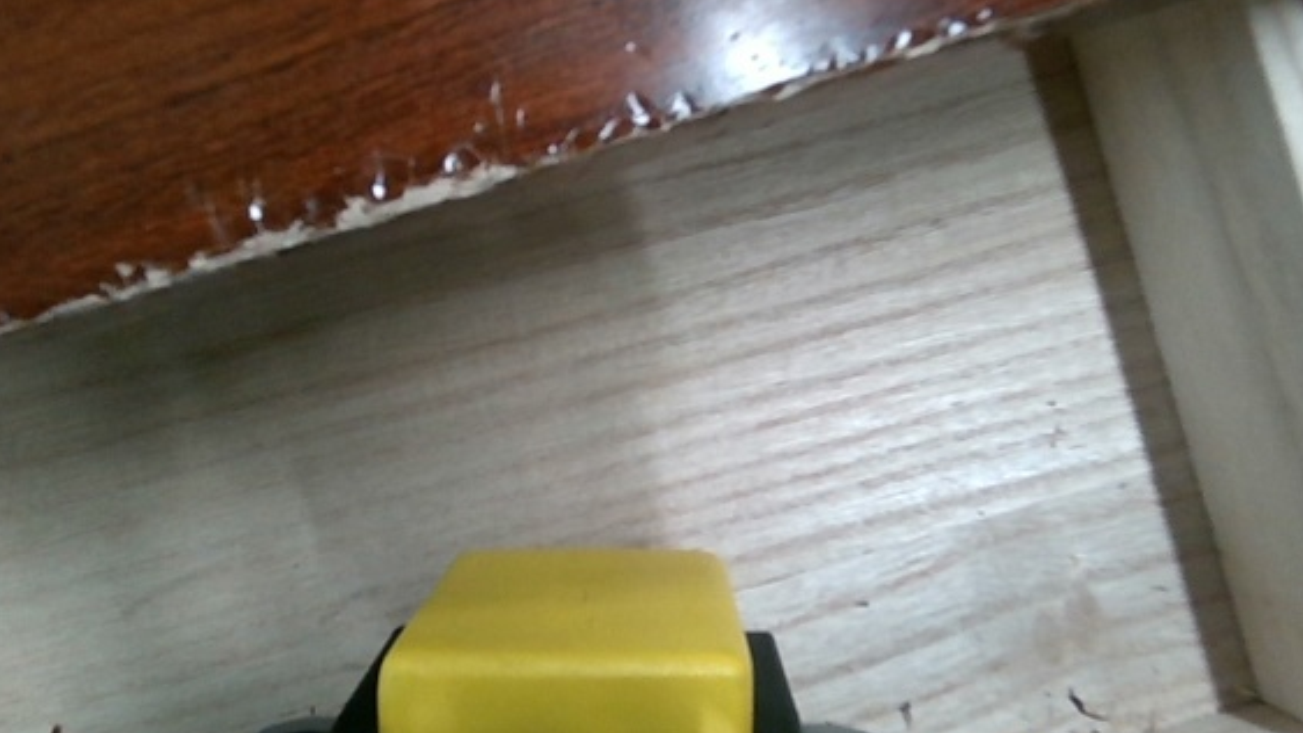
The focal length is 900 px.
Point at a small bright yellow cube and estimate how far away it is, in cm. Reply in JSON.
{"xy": [566, 687], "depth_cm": 10.9}
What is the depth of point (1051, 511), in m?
0.191
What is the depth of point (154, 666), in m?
0.186
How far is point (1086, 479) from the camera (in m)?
0.192
